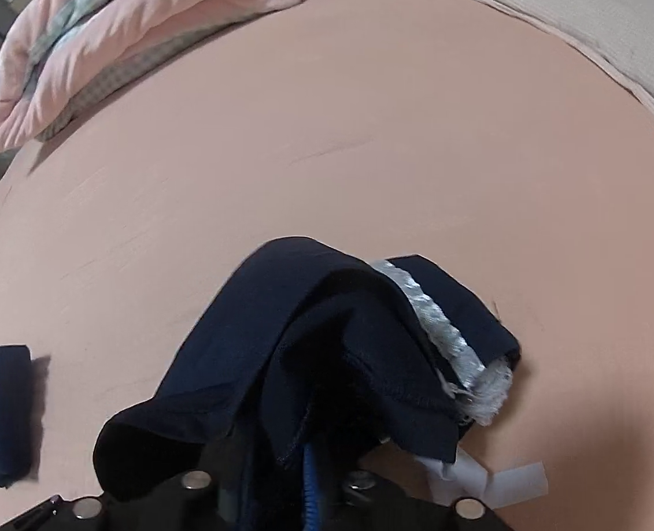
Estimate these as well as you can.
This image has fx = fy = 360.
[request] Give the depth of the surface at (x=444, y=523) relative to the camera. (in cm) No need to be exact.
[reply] 7 centimetres
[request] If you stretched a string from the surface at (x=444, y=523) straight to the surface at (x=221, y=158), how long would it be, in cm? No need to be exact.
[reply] 37 centimetres
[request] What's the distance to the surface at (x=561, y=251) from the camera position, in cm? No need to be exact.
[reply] 19 centimetres
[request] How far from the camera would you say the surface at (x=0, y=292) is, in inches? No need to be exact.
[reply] 20 inches
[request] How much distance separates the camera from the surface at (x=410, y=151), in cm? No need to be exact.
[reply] 27 centimetres
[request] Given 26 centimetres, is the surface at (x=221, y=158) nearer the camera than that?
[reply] no
